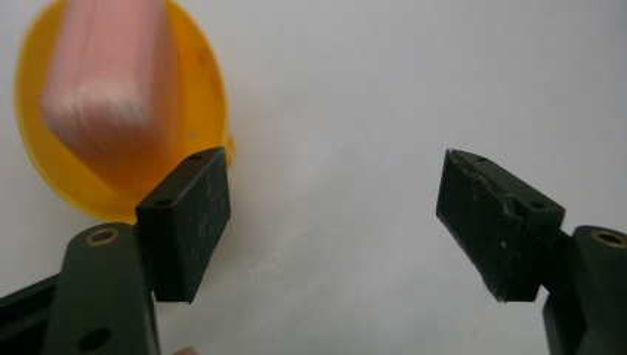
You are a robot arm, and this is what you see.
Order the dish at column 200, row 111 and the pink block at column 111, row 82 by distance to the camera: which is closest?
the pink block
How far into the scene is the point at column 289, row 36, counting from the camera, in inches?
approximately 9.2 in
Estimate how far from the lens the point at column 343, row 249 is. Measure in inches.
approximately 6.4 in
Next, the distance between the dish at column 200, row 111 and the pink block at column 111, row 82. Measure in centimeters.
approximately 5.9 cm
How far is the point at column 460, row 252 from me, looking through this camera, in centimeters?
approximately 17.2 cm
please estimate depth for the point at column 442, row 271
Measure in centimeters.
approximately 16.5 cm
